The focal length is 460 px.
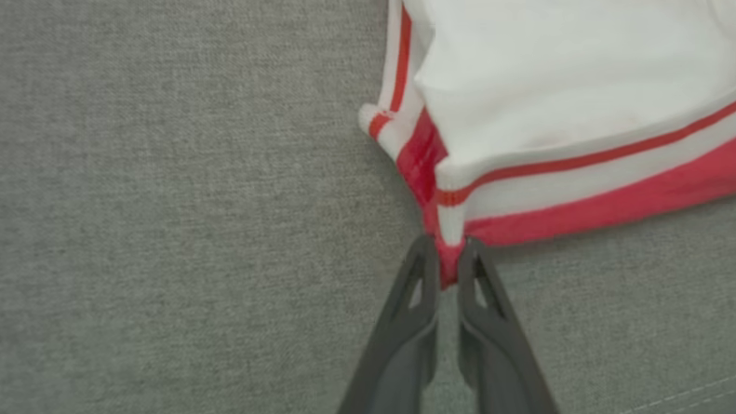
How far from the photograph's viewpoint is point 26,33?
0.472ft

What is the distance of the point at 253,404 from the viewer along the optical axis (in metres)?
0.124

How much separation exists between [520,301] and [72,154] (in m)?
0.135

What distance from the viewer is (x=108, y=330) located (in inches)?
4.88

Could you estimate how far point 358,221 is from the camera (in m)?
0.138

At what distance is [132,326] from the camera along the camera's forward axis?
0.125 meters

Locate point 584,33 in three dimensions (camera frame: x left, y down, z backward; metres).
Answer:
(-0.075, -0.061, -0.150)

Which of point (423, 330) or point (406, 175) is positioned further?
point (406, 175)

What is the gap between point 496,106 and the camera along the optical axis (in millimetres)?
133

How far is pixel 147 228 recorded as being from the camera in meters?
0.131

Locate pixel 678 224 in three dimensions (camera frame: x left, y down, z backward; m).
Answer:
(-0.113, 0.006, -0.151)

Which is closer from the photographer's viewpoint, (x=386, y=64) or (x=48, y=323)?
(x=48, y=323)

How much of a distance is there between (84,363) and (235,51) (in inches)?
3.81

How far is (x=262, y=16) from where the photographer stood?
0.504ft

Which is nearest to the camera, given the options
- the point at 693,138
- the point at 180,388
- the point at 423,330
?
the point at 423,330

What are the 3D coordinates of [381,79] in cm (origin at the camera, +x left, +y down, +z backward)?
(-0.5, -4.2, -15.1)

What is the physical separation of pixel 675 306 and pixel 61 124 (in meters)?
0.199

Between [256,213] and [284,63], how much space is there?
0.049 meters

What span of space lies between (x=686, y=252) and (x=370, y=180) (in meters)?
0.116

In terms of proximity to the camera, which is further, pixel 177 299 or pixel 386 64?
pixel 386 64

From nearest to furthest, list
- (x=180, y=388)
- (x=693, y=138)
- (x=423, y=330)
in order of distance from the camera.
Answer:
(x=423, y=330) → (x=180, y=388) → (x=693, y=138)

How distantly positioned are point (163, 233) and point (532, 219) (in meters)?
0.105

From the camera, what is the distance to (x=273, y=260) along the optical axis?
0.133 meters
